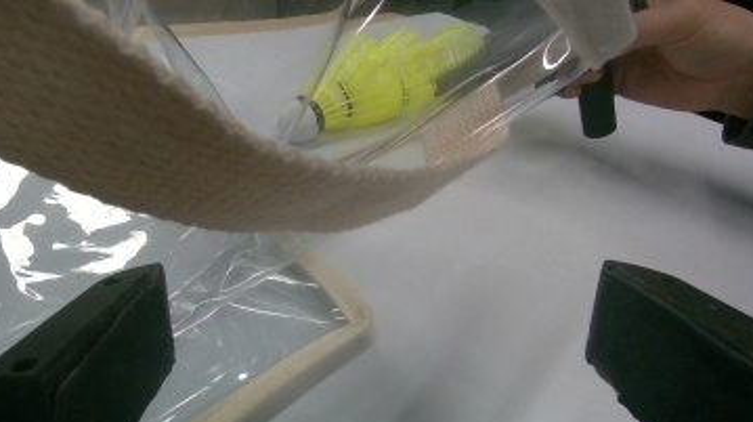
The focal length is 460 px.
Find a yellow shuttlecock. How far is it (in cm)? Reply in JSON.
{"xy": [378, 82], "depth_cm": 30.3}
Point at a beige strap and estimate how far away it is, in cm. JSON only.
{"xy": [19, 78], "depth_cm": 4.4}
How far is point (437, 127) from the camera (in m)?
0.140
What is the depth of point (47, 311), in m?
0.167
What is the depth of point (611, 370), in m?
0.088
